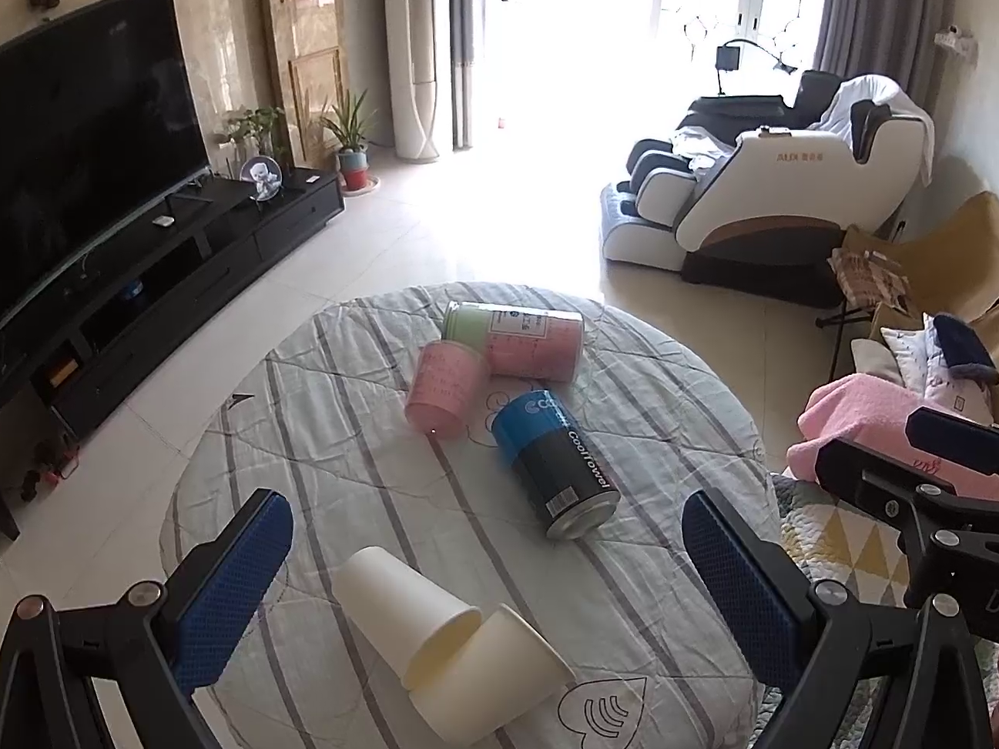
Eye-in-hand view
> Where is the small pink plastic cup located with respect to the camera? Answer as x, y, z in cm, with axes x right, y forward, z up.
[-3.2, 40.3, -2.8]
